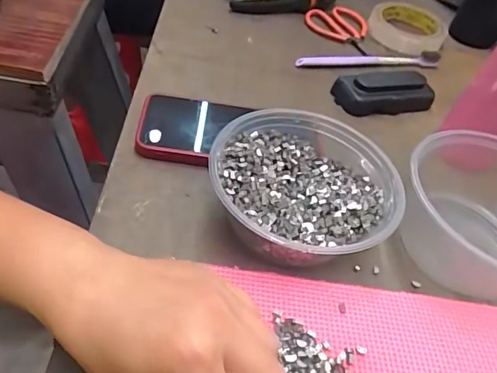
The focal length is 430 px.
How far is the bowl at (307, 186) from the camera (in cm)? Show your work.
Opposite edges: (213, 186), (403, 186)
Real span across the line of sight ≈ 14.5 cm
Apparent span = 403 − 213 = 190 px
Depth = focal length × real span / apparent span = 430 × 14.5 / 190 = 32.8 cm
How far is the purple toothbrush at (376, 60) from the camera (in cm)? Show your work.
Opposite edges: (296, 60), (440, 59)
Real span across the line of sight ≈ 17.2 cm
Apparent span = √((440 − 296)² + (60 − 59)²) = 144 px
Depth = focal length × real span / apparent span = 430 × 17.2 / 144 = 51.4 cm
